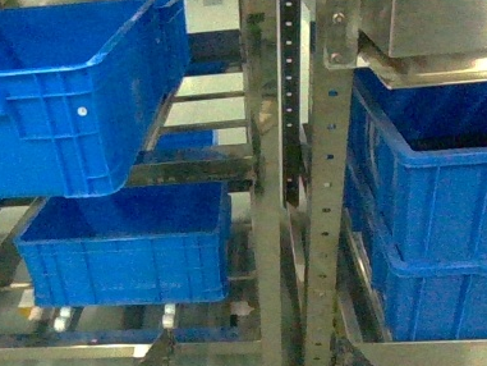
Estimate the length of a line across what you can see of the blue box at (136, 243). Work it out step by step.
Physical size ≈ 41.4 cm
Edge pixels: (18, 248), (225, 241)
Apparent size = √((225 − 18)² + (248 − 241)²) = 207 px
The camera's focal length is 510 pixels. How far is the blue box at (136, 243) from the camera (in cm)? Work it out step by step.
Depth = focal length × physical size / apparent size = 510 × 41.4 / 207 = 102.0 cm
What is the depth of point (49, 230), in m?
1.171
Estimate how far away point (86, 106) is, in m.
0.570
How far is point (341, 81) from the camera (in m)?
0.669
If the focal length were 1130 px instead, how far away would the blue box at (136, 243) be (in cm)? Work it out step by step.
Depth = focal length × physical size / apparent size = 1130 × 41.4 / 207 = 226.0 cm
